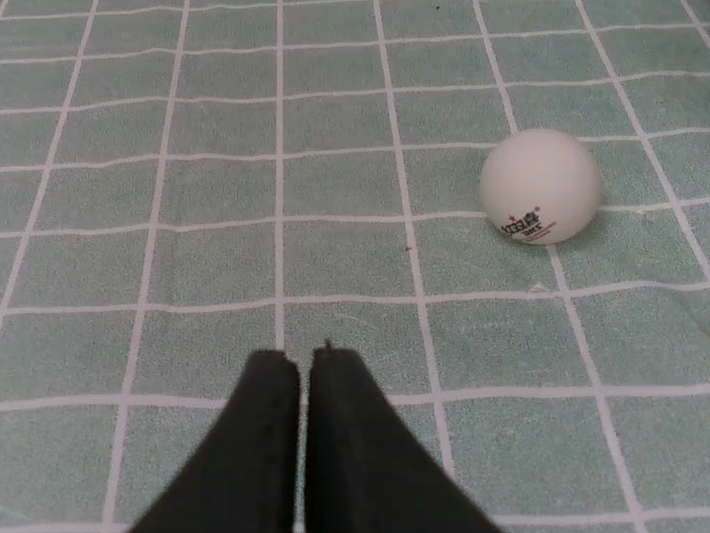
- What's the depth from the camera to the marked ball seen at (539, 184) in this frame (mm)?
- 301 mm
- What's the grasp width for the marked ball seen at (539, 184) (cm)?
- 4.0 cm
